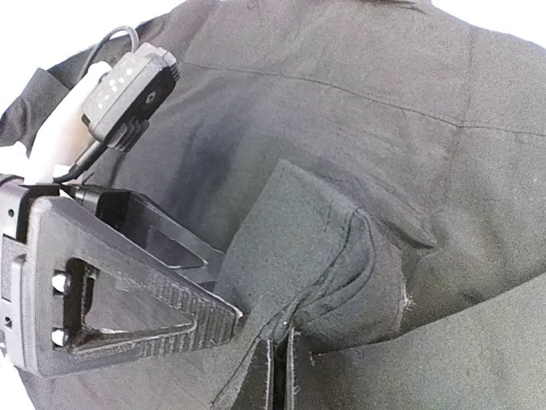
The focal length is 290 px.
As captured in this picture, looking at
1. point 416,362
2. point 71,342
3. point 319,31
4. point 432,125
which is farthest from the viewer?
point 319,31

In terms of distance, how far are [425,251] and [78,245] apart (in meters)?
0.181

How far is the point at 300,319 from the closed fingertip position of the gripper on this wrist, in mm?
17

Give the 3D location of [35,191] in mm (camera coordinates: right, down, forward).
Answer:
(-91, -4, 91)

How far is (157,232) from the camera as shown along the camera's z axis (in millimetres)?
184

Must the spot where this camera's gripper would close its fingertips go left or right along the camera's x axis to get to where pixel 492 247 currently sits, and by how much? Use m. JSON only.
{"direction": "right", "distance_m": 0.143}

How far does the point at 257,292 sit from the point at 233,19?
281mm

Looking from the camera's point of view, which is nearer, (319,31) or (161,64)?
(161,64)

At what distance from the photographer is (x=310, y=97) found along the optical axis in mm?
217

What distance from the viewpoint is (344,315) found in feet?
0.343

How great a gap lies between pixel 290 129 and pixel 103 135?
138 mm

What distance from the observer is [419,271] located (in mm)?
163

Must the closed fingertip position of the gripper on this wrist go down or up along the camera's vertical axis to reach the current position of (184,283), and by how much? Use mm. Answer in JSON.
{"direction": "up", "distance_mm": 24}

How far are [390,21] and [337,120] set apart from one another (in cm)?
11.1

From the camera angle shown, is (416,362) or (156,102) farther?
(156,102)

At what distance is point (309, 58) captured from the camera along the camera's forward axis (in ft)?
0.740

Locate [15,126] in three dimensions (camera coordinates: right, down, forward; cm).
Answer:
(-37.7, -11.4, 32.1)

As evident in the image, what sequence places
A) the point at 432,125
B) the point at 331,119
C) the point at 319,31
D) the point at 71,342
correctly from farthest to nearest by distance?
the point at 319,31 → the point at 331,119 → the point at 432,125 → the point at 71,342

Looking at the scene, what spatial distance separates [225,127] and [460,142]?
0.599ft

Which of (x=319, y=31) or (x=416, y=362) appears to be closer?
(x=416, y=362)

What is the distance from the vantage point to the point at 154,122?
0.275m

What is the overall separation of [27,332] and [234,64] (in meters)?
0.257

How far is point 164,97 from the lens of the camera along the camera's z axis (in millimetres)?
148

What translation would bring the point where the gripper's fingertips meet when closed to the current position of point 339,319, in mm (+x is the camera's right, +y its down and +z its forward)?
(27, -7, 11)

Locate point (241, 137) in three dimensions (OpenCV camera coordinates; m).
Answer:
(-0.020, -0.052, 0.232)

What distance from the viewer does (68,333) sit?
3.21 inches

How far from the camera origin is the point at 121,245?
0.088 meters
